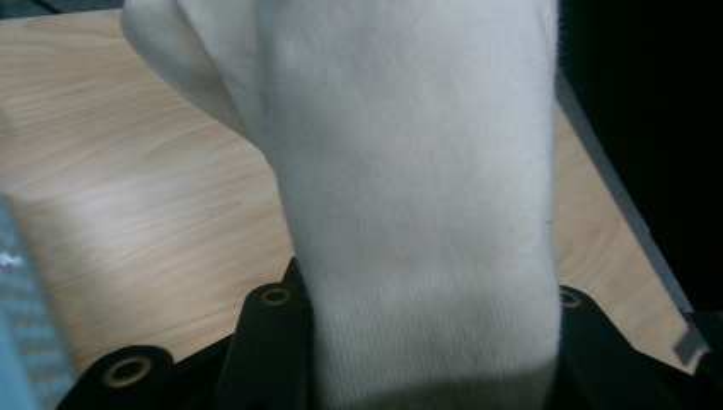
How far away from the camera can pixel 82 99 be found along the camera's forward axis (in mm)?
275

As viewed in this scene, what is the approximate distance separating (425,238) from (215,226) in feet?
0.81

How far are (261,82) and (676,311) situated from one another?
1.690ft

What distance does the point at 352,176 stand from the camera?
0.07 metres

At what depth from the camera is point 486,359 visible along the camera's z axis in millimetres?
61

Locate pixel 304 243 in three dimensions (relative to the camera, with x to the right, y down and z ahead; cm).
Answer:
(-1.1, 0.7, 7.0)

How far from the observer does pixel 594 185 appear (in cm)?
42.5

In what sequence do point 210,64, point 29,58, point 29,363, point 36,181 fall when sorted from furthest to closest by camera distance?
point 29,58, point 36,181, point 29,363, point 210,64

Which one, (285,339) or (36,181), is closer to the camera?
(285,339)

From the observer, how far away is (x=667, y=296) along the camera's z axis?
16.11 inches

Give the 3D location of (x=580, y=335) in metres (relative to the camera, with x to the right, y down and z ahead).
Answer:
(0.038, 0.023, 0.064)

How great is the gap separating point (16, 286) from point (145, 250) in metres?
0.07

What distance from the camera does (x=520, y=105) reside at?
6.3 centimetres

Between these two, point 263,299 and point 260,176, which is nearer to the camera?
point 263,299

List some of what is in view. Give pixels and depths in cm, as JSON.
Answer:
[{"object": "cloth", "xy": [418, 197], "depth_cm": 6.3}]

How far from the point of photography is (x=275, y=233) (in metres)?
0.29

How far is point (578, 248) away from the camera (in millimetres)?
389

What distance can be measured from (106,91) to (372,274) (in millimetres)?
310
